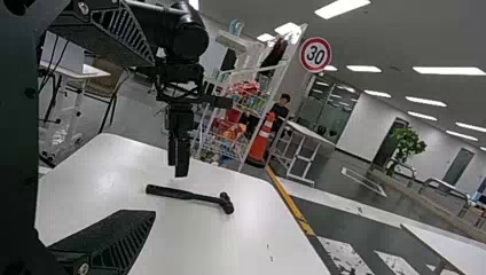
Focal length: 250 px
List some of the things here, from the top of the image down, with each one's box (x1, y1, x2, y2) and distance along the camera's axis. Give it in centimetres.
- round speed limit sign: [300, 38, 331, 73]; 322.8 cm
- brown chair: [68, 58, 131, 133]; 256.0 cm
- white table: [39, 64, 110, 160]; 186.1 cm
- orange traffic cone: [246, 112, 275, 168]; 364.4 cm
- white table: [36, 134, 330, 275]; 55.8 cm
- black hammer: [146, 184, 234, 214]; 61.2 cm
- white table: [401, 223, 486, 275]; 102.9 cm

